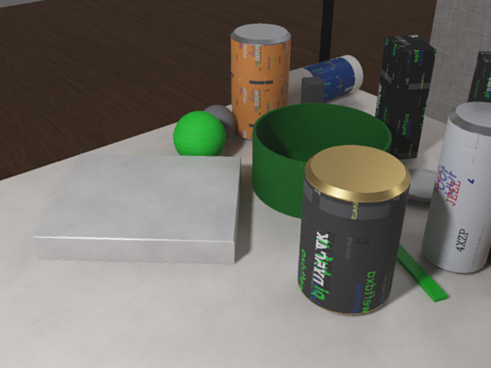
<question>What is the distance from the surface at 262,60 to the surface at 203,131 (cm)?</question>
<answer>roughly 10.1 centimetres</answer>
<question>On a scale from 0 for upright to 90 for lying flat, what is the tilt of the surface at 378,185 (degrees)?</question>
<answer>roughly 90°</answer>
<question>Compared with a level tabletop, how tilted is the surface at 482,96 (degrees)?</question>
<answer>roughly 90°</answer>
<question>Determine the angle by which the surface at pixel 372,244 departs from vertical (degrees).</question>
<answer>roughly 0°</answer>
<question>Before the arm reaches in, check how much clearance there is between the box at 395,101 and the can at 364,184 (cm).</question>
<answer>roughly 17.8 centimetres</answer>
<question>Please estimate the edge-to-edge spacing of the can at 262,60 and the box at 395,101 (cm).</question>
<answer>roughly 10.1 centimetres</answer>
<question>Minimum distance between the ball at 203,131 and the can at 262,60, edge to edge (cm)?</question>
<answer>roughly 3.7 centimetres</answer>
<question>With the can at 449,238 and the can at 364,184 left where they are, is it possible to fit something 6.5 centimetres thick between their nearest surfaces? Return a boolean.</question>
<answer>false</answer>
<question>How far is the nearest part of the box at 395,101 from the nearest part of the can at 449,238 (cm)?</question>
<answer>roughly 14.0 centimetres</answer>
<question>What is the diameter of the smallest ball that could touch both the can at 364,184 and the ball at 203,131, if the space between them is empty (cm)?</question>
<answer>roughly 17.4 centimetres</answer>
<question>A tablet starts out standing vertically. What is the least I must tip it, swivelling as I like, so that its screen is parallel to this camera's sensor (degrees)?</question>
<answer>roughly 32°</answer>
